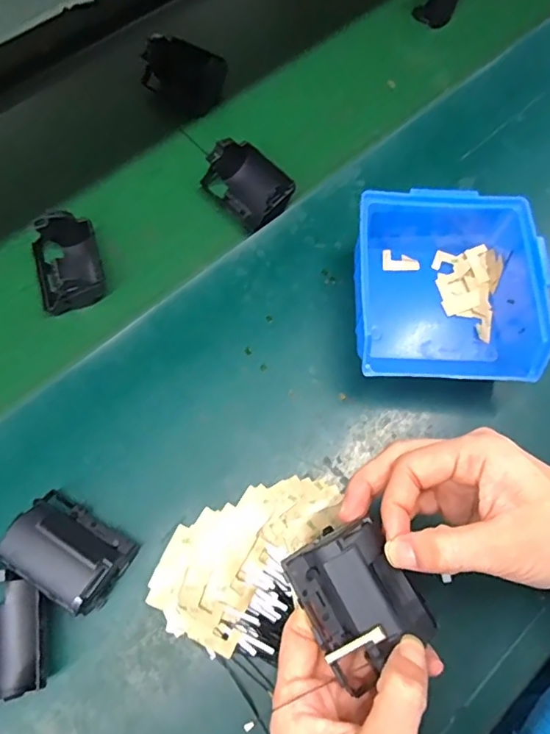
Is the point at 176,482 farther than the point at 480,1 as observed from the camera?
No

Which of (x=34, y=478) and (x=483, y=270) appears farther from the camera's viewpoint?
(x=483, y=270)

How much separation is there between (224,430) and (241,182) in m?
0.222

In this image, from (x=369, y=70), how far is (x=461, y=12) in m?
0.131

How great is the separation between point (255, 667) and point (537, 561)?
0.183 metres

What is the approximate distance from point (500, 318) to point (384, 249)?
106 millimetres

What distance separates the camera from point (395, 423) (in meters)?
0.373

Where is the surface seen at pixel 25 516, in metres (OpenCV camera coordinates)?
(-0.150, 0.090, 0.307)

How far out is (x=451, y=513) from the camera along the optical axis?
0.942ft

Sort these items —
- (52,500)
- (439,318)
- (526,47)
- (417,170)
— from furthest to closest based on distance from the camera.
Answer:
(526,47) > (417,170) > (439,318) > (52,500)

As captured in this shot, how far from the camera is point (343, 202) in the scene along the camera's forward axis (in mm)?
445

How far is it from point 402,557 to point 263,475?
0.133 meters

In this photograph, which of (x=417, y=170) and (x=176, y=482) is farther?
(x=417, y=170)

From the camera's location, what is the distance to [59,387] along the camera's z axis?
37.5 centimetres

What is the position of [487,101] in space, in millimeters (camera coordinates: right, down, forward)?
(206, -256, 495)

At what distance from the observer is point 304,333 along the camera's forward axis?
1.306 feet

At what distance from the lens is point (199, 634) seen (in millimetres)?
315

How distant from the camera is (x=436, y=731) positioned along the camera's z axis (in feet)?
1.012

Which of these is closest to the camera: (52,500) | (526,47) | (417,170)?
(52,500)

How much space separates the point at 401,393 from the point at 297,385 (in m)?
0.081

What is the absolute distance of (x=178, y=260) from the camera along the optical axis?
1.399 ft

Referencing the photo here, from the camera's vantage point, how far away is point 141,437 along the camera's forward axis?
0.369 metres

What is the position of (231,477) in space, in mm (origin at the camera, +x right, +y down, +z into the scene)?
(-30, 77, 354)
